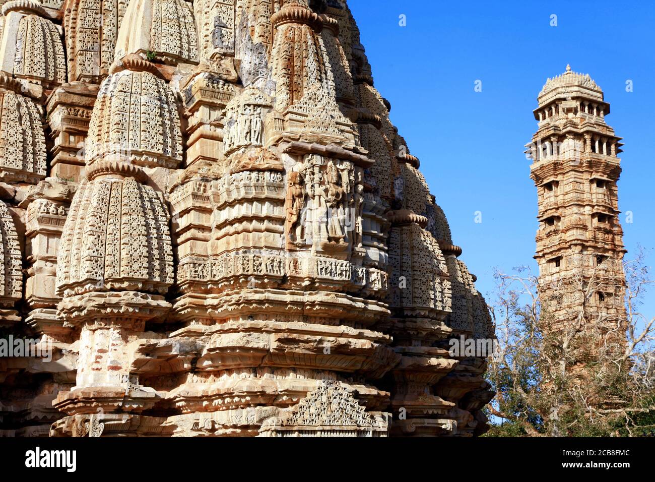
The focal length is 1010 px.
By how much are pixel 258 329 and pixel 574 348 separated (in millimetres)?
16852

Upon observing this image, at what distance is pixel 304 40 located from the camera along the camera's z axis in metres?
18.4

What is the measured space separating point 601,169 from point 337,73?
29210mm

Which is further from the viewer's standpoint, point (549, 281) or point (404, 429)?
point (549, 281)

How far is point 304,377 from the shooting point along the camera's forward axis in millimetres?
16406

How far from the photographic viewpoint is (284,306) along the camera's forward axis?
1620 centimetres

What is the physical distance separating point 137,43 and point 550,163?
30.5 meters

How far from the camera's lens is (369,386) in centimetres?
1747

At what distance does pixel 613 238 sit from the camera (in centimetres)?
4553

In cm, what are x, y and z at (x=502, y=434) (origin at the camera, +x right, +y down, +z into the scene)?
(495, 548, 2870)

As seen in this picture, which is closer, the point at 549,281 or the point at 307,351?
the point at 307,351

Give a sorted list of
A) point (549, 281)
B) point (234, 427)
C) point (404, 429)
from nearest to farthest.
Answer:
point (234, 427)
point (404, 429)
point (549, 281)

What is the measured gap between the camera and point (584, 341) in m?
31.3

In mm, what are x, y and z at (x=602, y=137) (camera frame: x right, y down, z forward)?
(12847, -4831, 47219)

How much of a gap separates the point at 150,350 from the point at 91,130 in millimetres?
4603

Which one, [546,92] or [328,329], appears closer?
[328,329]

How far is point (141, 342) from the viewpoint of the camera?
54.2 ft

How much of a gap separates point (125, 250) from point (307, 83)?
438 cm

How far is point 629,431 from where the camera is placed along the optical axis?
27.0 metres

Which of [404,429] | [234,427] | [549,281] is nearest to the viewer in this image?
[234,427]

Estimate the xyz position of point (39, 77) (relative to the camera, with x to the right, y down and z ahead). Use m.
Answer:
(-5.84, -3.30, 20.50)

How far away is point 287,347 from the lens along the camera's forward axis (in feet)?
52.4

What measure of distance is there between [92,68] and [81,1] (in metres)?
1.53
